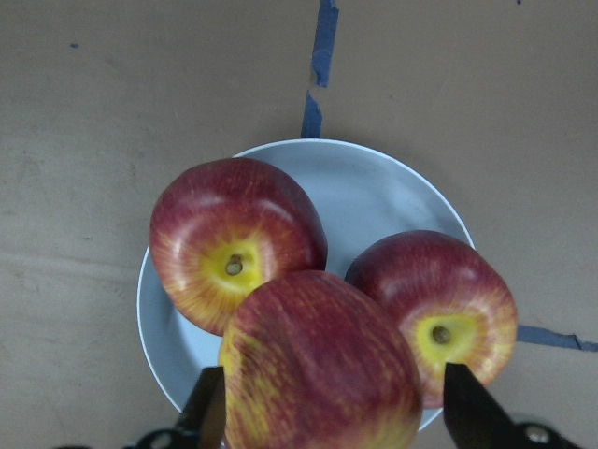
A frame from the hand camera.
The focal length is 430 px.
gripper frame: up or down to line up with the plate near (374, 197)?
Go up.
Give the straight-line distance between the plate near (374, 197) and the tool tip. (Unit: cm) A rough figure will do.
That's about 10 centimeters.
